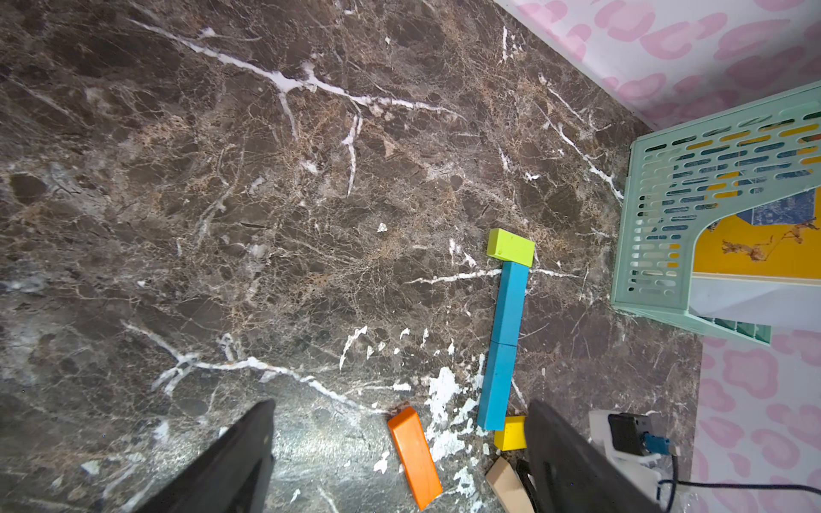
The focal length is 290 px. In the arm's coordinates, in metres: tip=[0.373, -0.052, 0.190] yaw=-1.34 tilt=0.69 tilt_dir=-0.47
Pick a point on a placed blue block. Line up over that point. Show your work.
Placed blue block: at (503, 353)
Where the gripper would land: (306, 326)
Error right in the image ≈ 0.214 m
Error up in the image ≈ -0.045 m
Image right, in the arm's axes = (cos(yaw), sin(yaw)) = (cos(-1.34), sin(-1.34)) = (0.229, -0.973)
Image up, in the arm's axes = (-sin(yaw), cos(yaw)) = (0.973, 0.229)
Move = error right · image right + error up · image up = 0.214 · (0.229, -0.973) + (-0.045) · (0.973, 0.229) = (0.005, -0.219) m
New position = tip + move = (0.373, -0.052) + (0.005, -0.219) = (0.378, -0.271) m
Distance to move = √(0.005² + (-0.219)²) = 0.219 m
Lined up before moving (within 0.02 m)? 0.219 ≥ 0.02, so no
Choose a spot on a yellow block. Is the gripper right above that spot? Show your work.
Yellow block: at (511, 248)
Where the gripper would land: (306, 326)
Error right in the image ≈ 0.226 m
Error up in the image ≈ 0.068 m
Image right, in the arm's axes = (cos(yaw), sin(yaw)) = (cos(-1.34), sin(-1.34)) = (0.229, -0.973)
Image up, in the arm's axes = (-sin(yaw), cos(yaw)) = (0.973, 0.229)
Move = error right · image right + error up · image up = 0.226 · (0.229, -0.973) + 0.068 · (0.973, 0.229) = (0.118, -0.204) m
New position = tip + move = (0.373, -0.052) + (0.118, -0.204) = (0.491, -0.256) m
Distance to move = √(0.118² + (-0.204)²) = 0.236 m
Lined up (within 0.02 m)? 0.236 ≥ 0.02, so no
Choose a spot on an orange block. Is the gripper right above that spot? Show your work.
Orange block: at (406, 424)
Where the gripper would land: (306, 326)
Error right in the image ≈ 0.092 m
Error up in the image ≈ -0.097 m
Image right, in the arm's axes = (cos(yaw), sin(yaw)) = (cos(-1.34), sin(-1.34)) = (0.229, -0.973)
Image up, in the arm's axes = (-sin(yaw), cos(yaw)) = (0.973, 0.229)
Move = error right · image right + error up · image up = 0.092 · (0.229, -0.973) + (-0.097) · (0.973, 0.229) = (-0.073, -0.112) m
New position = tip + move = (0.373, -0.052) + (-0.073, -0.112) = (0.300, -0.164) m
Distance to move = √((-0.073)² + (-0.112)²) = 0.134 m
Lined up (within 0.02 m)? 0.134 ≥ 0.02, so no
